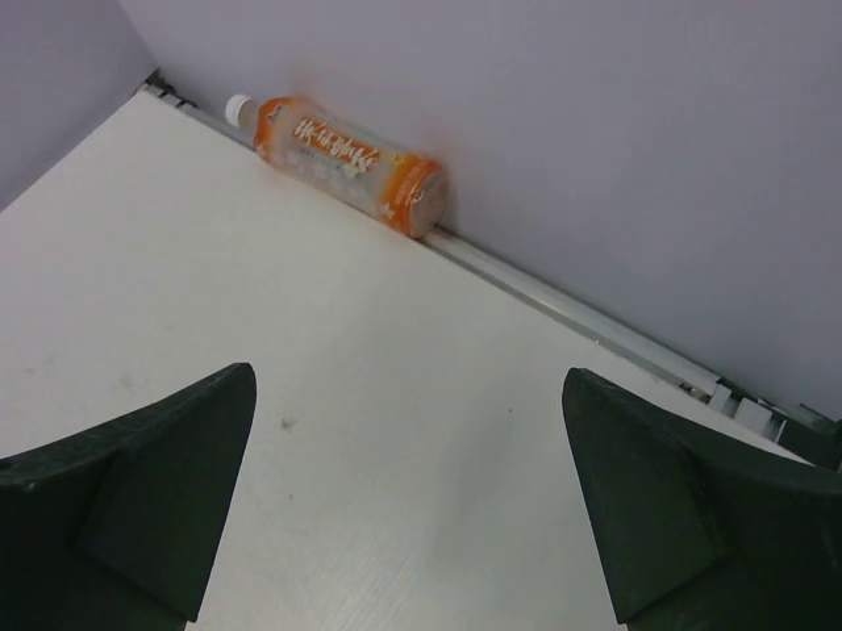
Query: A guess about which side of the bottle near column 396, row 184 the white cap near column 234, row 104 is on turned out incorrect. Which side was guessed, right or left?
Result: right
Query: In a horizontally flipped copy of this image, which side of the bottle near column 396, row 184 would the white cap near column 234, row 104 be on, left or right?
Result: right
